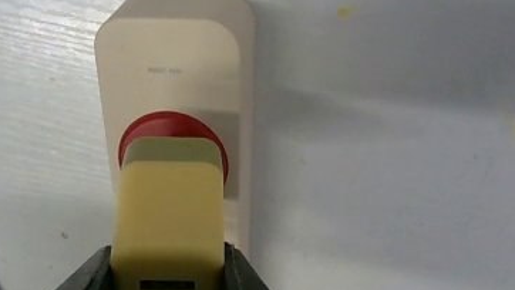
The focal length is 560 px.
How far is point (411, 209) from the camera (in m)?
0.209
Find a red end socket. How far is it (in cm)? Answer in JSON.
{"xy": [151, 130], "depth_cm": 17.2}
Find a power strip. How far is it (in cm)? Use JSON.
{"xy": [175, 39], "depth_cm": 16.3}
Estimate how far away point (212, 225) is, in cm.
13.6
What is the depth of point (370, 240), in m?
0.221
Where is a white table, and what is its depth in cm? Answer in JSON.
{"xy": [463, 23], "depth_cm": 17.0}
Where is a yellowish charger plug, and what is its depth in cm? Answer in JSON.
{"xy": [171, 225], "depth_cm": 13.5}
